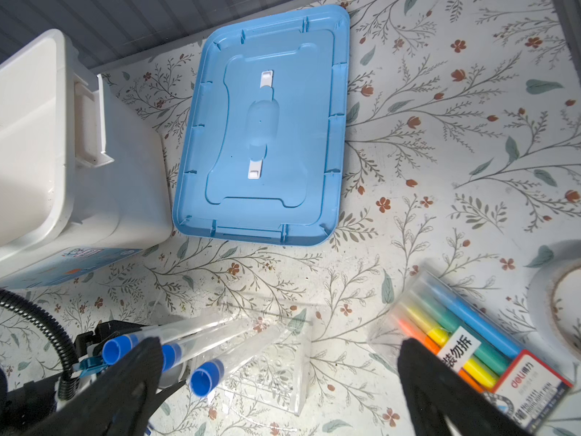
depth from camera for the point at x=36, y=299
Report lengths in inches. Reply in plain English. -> Looking through the camera, the point at x=36, y=299 is about 16.6 in away.
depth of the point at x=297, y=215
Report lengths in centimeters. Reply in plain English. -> In camera coordinates, the point at x=297, y=215 has a depth of 32.0 cm.
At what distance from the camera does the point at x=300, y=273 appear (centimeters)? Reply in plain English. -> The depth of the point at x=300, y=273 is 31.0 cm.
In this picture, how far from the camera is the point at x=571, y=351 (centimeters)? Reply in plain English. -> The depth of the point at x=571, y=351 is 21.5 cm.
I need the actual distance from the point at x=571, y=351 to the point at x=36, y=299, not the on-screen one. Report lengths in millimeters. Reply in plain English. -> The point at x=571, y=351 and the point at x=36, y=299 sit about 721 mm from each other.
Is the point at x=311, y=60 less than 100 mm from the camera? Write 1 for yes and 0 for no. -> 0
